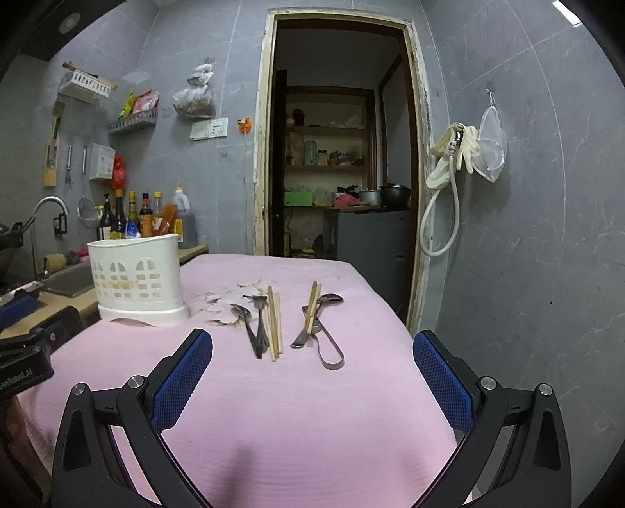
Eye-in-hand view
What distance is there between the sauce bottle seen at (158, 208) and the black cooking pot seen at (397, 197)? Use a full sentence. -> The distance separating the sauce bottle seen at (158, 208) and the black cooking pot seen at (397, 197) is roughly 128.3cm.
